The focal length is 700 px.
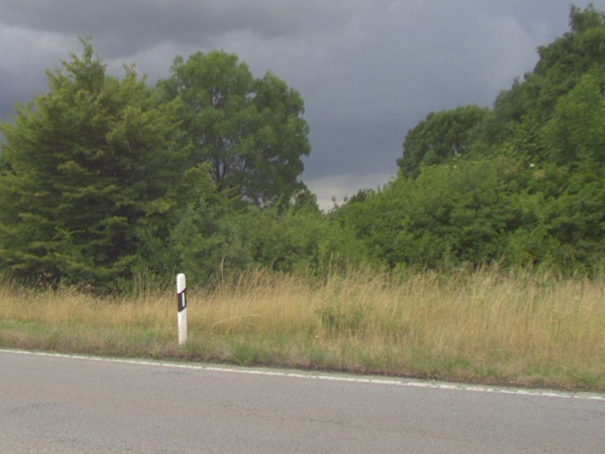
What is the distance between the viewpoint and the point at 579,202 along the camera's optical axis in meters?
20.5

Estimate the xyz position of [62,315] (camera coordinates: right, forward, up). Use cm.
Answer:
(-420, 1186, -152)

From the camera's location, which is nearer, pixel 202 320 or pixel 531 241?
pixel 202 320

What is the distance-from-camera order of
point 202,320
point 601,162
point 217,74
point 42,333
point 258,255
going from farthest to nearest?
point 217,74 > point 601,162 > point 258,255 > point 202,320 > point 42,333

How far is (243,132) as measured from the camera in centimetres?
2368

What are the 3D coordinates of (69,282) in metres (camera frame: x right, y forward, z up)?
(-5.66, 16.49, -1.32)

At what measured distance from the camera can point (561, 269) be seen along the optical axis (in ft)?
63.9

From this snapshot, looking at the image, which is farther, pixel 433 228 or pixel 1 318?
pixel 433 228

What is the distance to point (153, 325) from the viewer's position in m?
11.2

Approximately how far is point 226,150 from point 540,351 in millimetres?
14714

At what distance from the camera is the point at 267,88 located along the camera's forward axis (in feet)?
82.2

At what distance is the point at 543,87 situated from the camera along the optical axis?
27.6 meters

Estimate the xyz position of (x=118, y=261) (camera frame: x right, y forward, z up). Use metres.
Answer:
(-4.87, 18.20, -0.90)

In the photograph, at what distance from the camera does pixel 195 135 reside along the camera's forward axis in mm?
23789

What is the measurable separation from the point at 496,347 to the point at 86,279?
1023 centimetres

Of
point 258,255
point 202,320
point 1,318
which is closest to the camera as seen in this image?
point 202,320

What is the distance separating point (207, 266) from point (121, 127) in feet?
14.3

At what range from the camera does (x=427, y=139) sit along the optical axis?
4475cm

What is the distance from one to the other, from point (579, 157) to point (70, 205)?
1501 centimetres

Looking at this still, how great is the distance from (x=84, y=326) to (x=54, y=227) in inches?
282

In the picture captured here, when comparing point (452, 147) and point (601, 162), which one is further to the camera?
point (452, 147)

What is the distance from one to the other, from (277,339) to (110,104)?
1068cm

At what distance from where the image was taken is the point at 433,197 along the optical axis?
68.1ft
